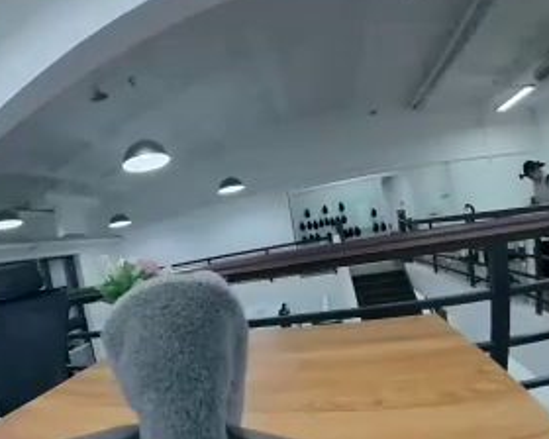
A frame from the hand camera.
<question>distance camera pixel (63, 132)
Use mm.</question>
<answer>It's about 3373 millimetres away.</answer>
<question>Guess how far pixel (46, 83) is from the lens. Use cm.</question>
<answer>132.6 centimetres from the camera.</answer>
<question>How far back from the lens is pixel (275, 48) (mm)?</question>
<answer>Looks like 3395 millimetres.</answer>
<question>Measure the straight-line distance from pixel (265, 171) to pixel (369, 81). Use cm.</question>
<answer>Straight line: 232.0 centimetres.</answer>
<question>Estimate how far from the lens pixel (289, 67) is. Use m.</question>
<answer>The camera is 3.813 metres from pixel (289, 67).</answer>
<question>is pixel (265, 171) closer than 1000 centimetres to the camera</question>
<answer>yes</answer>
